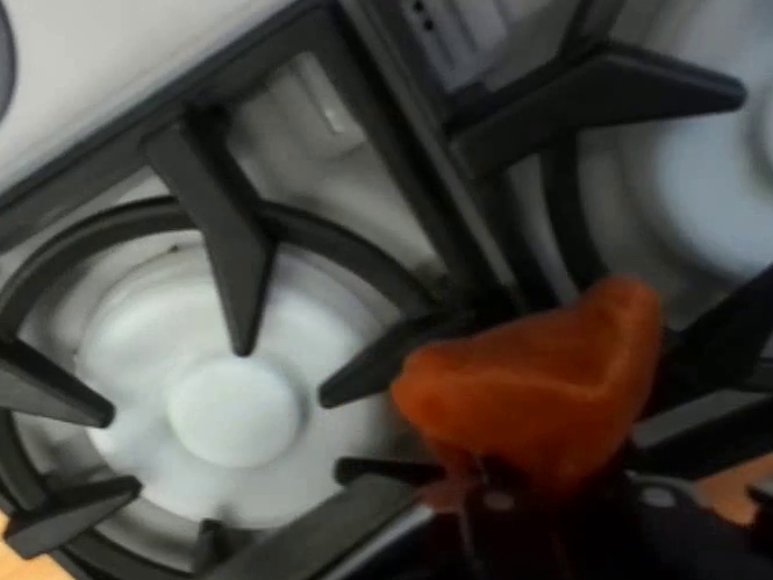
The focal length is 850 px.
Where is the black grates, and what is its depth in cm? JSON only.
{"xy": [214, 235], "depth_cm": 15.9}
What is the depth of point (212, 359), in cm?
18.0
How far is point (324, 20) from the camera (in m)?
0.146
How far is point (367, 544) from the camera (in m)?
0.114
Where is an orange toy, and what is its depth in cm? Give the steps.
Location: (545, 387)
Opposite edges: (431, 446), (657, 362)
Size in the image = sqrt((657 - 431)^2 + (446 - 362)^2) = 241 px
True size: about 3.9 cm
Distance = focal length * true size / size in the image = 850 * 3.9 / 241 = 13.8 cm
